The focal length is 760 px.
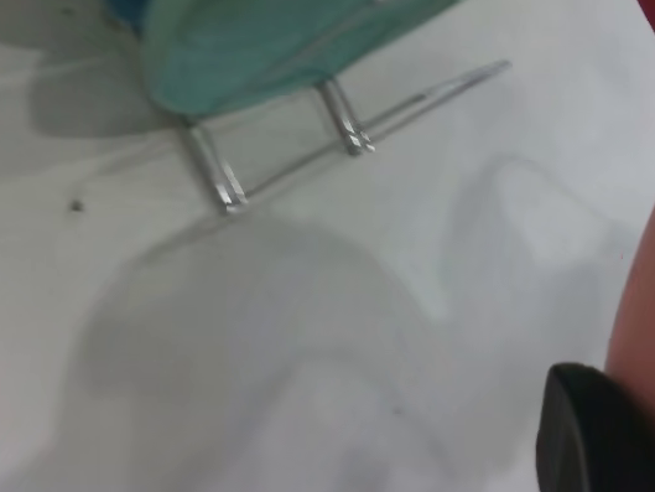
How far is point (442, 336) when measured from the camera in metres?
0.377

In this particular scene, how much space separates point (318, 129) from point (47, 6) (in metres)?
0.131

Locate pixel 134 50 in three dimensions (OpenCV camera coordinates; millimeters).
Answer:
(-79, -80, 310)

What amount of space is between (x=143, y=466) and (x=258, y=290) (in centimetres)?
8.5

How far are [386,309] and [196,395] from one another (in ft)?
0.361

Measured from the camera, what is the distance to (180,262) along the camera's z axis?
0.974 feet

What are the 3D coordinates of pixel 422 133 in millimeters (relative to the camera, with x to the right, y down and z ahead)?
(51, -61, 410)

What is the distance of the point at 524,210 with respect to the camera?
0.448 meters

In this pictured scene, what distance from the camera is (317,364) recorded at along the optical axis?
325 mm

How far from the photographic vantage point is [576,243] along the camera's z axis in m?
0.470

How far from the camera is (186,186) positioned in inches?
12.13

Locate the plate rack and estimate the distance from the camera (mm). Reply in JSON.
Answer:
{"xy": [341, 125], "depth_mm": 371}

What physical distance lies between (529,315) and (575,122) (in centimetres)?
15.6

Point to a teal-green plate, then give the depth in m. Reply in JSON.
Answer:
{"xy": [307, 10], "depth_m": 0.250}

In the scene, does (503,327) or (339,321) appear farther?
(503,327)

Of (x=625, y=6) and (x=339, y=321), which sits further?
(x=625, y=6)

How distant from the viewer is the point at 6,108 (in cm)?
27.0

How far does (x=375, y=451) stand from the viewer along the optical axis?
1.089 ft

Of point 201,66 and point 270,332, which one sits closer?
point 201,66
